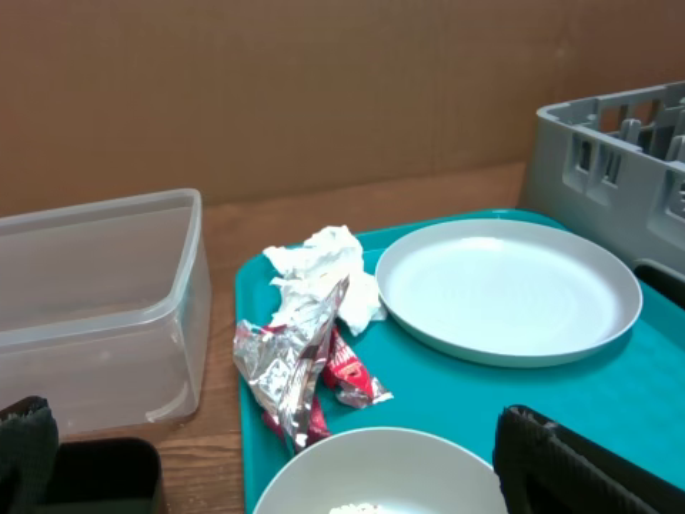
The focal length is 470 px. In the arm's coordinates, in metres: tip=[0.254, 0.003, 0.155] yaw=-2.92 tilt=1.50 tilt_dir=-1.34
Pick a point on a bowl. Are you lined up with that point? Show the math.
Bowl: at (394, 469)
Going straight down, the gripper lands: below the image
Offset right in the image ≈ 0.041 m
Offset up in the image ≈ 0.079 m
Image right, in the arm's axes = (cos(yaw), sin(yaw)) = (cos(-2.92), sin(-2.92)) = (-0.976, -0.220)
Image up, in the arm's axes = (-sin(yaw), cos(yaw)) = (0.220, -0.976)
Move = offset right * image right + offset up * image up = 0.041 * (-0.976, -0.220) + 0.079 * (0.220, -0.976) = (-0.023, -0.086) m
New position = tip + move = (0.254, 0.003) + (-0.023, -0.086) = (0.231, -0.083) m
Length of the move = sqrt((-0.023)^2 + (-0.086)^2) = 0.089 m
Lined up (within 0.02 m)? 0.089 >= 0.02, so no
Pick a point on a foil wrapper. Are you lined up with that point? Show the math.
Foil wrapper: at (280, 351)
Going straight down, the gripper lands: below the image
Offset right in the image ≈ -0.013 m
Offset up in the image ≈ 0.156 m
Image right, in the arm's axes = (cos(yaw), sin(yaw)) = (cos(-2.92), sin(-2.92)) = (-0.976, -0.220)
Image up, in the arm's axes = (-sin(yaw), cos(yaw)) = (0.220, -0.976)
Move = offset right * image right + offset up * image up = -0.013 * (-0.976, -0.220) + 0.156 * (0.220, -0.976) = (0.047, -0.149) m
New position = tip + move = (0.254, 0.003) + (0.047, -0.149) = (0.301, -0.146) m
Length of the move = sqrt(0.047^2 + (-0.149)^2) = 0.156 m
Lined up (within 0.02 m)? 0.156 >= 0.02, so no
